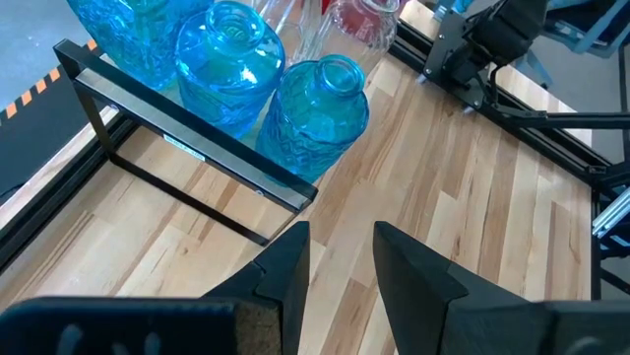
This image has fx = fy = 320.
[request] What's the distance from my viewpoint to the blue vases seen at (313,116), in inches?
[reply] Approx. 7.4 inches.
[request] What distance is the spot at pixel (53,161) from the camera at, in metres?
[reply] Approx. 0.335 metres.
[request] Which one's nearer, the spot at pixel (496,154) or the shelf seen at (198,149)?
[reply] The shelf seen at (198,149).
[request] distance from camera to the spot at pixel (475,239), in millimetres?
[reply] Approx. 493 millimetres.
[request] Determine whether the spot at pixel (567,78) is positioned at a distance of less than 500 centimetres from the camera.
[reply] Yes.
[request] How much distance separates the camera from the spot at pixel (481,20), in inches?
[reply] Approx. 19.0 inches.
